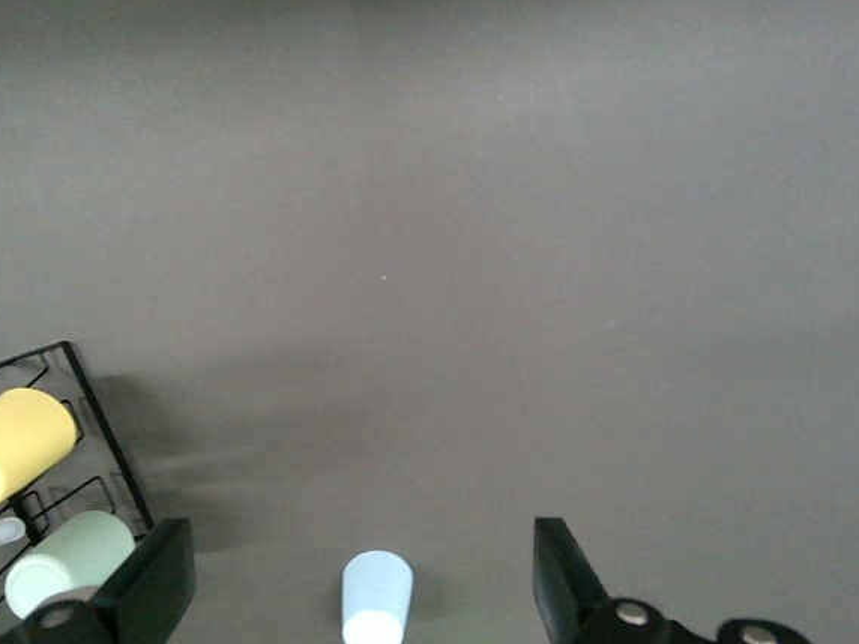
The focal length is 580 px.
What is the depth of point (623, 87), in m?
0.503
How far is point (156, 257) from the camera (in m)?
0.550
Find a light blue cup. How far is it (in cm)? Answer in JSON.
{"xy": [379, 604], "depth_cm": 56.4}
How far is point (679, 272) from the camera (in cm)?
54.5
